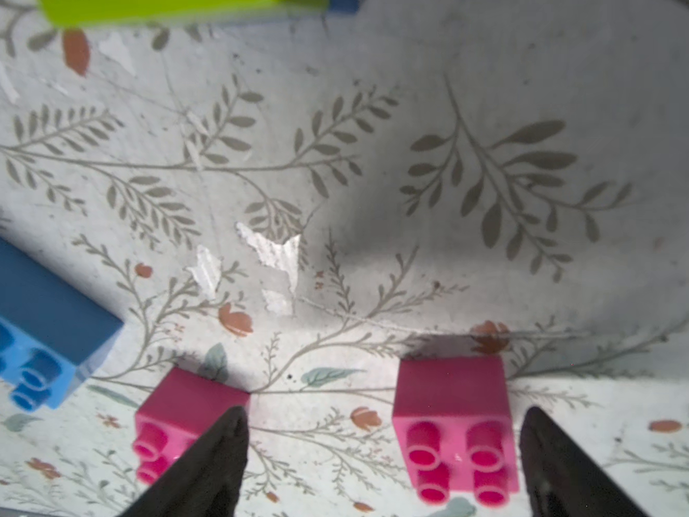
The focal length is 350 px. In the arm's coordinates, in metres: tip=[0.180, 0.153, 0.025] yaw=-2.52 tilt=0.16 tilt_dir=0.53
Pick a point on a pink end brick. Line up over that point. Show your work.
Pink end brick: at (453, 428)
Going straight down, the gripper lands at: (392, 417)
Gap right in the image ≈ 0.017 m
Gap up in the image ≈ 0.001 m
Image right, in the arm's axes = (cos(yaw), sin(yaw)) = (cos(-2.52), sin(-2.52)) = (-0.813, -0.582)
Image up, in the arm's axes = (-sin(yaw), cos(yaw)) = (0.582, -0.813)
Move = gap right · image right + gap up · image up = 0.017 · (-0.813, -0.582) + 0.001 · (0.582, -0.813) = (-0.013, -0.011) m
New position = tip + move = (0.180, 0.153) + (-0.013, -0.011) = (0.167, 0.142) m
Distance to move = √((-0.013)² + (-0.011)²) = 0.017 m
Lined up to begin with (within 0.02 m)? 0.017 < 0.02, so yes
